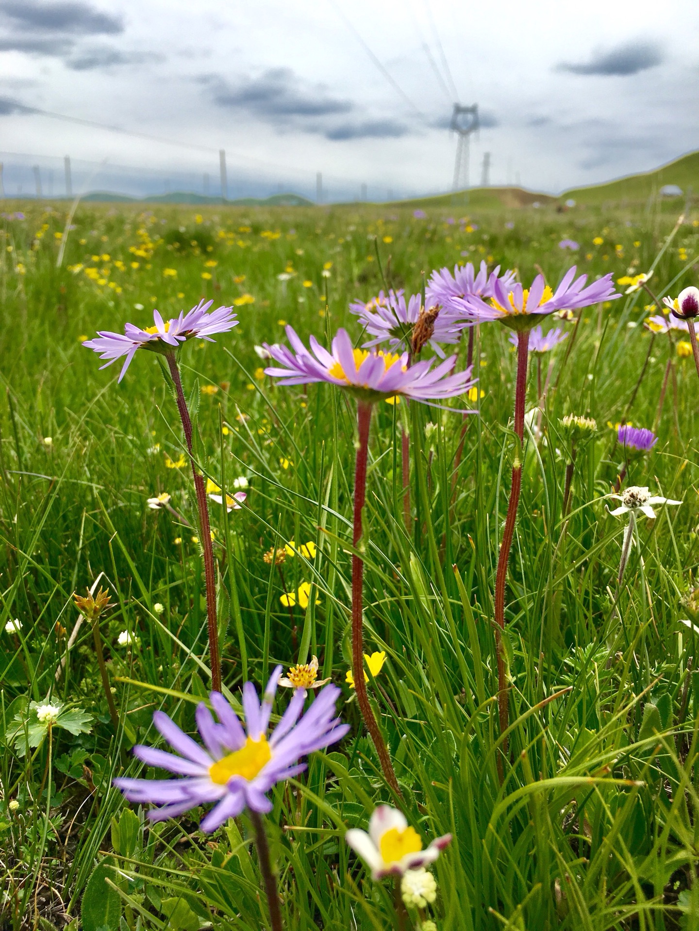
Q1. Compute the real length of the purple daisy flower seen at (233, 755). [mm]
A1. 46 mm

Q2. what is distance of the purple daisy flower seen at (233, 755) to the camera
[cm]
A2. 17.1 cm

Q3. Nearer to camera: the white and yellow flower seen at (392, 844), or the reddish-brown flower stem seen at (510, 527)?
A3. The white and yellow flower

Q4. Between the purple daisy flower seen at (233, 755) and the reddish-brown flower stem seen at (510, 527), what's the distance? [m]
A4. 0.121 m

